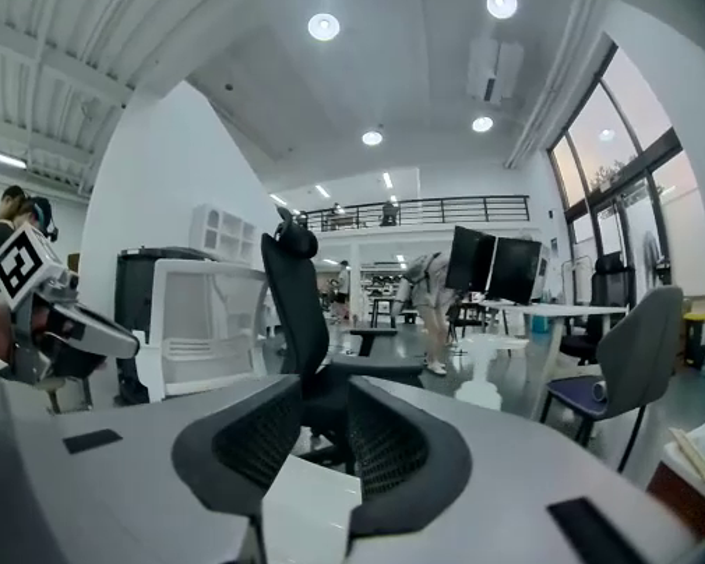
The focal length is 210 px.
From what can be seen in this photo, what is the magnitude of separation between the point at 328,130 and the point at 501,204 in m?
5.074

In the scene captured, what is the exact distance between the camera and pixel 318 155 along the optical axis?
5953mm

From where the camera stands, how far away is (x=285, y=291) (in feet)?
2.254

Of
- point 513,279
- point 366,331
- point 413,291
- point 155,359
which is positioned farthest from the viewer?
point 413,291

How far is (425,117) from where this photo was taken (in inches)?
182.80

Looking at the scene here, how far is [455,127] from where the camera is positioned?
4719 millimetres

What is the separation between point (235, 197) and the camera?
2.880 m

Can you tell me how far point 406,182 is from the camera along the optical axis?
629.7cm

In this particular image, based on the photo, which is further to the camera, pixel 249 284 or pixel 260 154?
pixel 260 154

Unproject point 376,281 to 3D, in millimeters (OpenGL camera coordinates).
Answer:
(688, 19, -6113)

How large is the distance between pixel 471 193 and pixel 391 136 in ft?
8.972

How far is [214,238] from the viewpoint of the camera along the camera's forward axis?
2364 millimetres

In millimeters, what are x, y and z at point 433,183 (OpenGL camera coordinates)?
(2361, 2769, -5591)

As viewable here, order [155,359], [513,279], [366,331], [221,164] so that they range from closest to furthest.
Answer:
[155,359], [366,331], [513,279], [221,164]

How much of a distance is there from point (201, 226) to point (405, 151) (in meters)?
5.757

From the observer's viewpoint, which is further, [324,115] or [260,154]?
[260,154]

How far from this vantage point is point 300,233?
86.0 cm

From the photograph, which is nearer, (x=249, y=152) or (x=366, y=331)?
(x=366, y=331)

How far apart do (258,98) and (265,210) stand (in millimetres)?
3230

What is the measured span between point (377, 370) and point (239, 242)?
9.912 feet

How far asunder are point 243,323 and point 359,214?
6073 millimetres

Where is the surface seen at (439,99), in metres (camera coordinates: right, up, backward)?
(2.210, 4.292, -3.967)

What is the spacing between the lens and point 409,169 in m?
5.940
